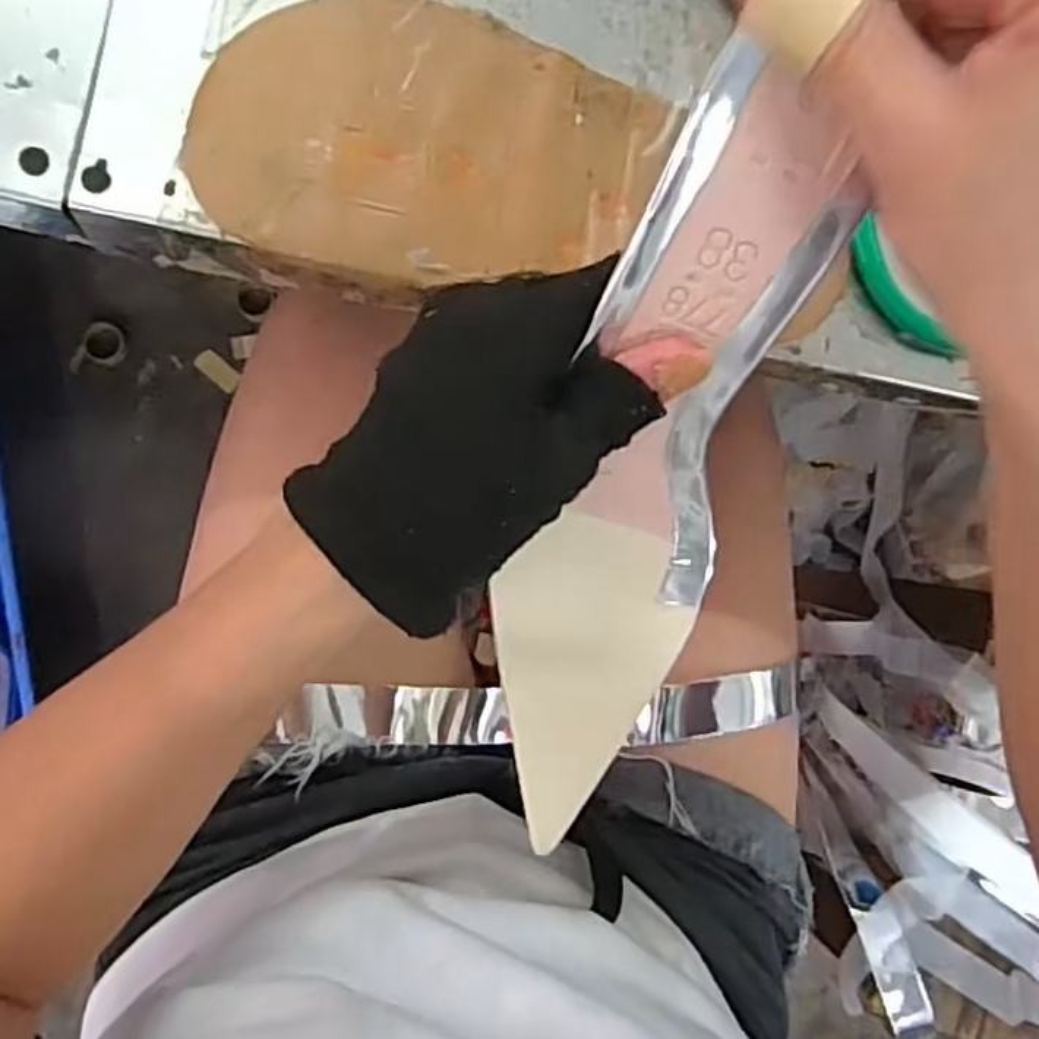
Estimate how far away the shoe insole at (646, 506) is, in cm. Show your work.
Endpoints: (816, 108), (527, 827)
Real size: about 22.8 cm
Apparent size = sqrt((816 - 527)^2 + (827 - 108)^2) = 775 px
Focal length: about 890 px
Depth = focal length * real size / apparent size = 890 * 22.8 / 775 = 26.2 cm
